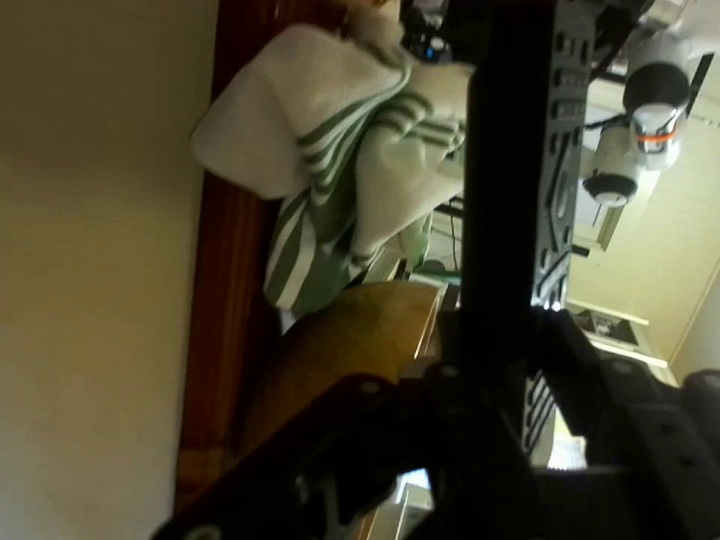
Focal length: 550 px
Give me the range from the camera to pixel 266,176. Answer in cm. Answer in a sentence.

Pixel 266,176 appears at a camera distance of 33.0 cm.

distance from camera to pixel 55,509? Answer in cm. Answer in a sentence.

Pixel 55,509 is at a depth of 67.2 cm.

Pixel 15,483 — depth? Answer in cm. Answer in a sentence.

In camera coordinates, pixel 15,483 has a depth of 67.3 cm.

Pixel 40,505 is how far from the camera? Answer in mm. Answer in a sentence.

Pixel 40,505 lies at roughly 677 mm from the camera.

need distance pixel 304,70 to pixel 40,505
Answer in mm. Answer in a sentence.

A straight line from pixel 304,70 to pixel 40,505 would be 643 mm long.

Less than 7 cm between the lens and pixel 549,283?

No

